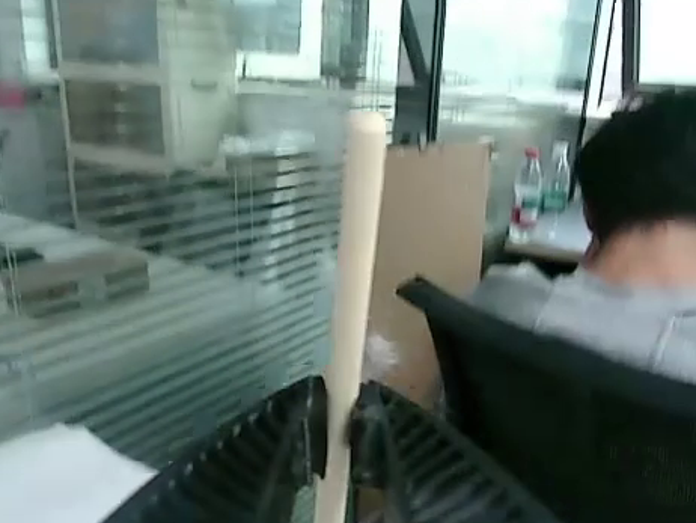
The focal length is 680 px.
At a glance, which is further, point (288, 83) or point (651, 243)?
point (288, 83)

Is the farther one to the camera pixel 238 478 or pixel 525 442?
pixel 525 442

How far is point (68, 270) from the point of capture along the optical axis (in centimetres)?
75.4

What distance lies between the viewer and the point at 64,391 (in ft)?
2.513

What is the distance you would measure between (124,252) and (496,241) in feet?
3.154

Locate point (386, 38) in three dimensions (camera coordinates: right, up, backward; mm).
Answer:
(63, 364, -1129)

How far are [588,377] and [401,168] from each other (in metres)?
0.649

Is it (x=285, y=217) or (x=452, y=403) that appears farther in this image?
(x=285, y=217)

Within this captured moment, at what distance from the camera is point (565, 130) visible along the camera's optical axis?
1.788 m

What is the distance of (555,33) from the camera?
5.382ft

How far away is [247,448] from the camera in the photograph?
0.110 metres

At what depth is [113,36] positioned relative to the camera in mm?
754

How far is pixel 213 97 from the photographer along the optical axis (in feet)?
2.858

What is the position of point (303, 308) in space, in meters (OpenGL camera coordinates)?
(-0.070, -0.073, -1.066)

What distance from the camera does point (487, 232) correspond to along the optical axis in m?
1.505

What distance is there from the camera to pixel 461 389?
2.394 ft

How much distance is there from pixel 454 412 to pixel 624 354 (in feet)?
0.838

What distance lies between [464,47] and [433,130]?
0.190 metres

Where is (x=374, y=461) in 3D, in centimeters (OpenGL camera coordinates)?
(0.4, -3.4, -11.5)

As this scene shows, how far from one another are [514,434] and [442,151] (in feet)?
2.191

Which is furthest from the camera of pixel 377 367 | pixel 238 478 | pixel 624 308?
pixel 377 367

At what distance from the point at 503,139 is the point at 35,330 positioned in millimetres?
1097

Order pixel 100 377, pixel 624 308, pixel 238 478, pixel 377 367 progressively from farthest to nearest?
1. pixel 377 367
2. pixel 100 377
3. pixel 624 308
4. pixel 238 478
